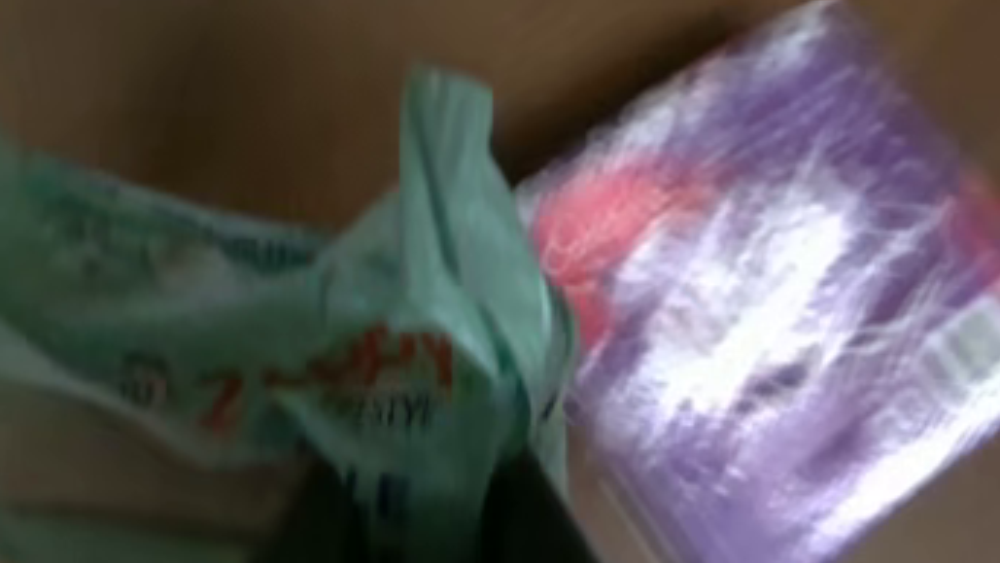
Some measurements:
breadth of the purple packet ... 13.2 centimetres
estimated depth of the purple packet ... 24.7 centimetres
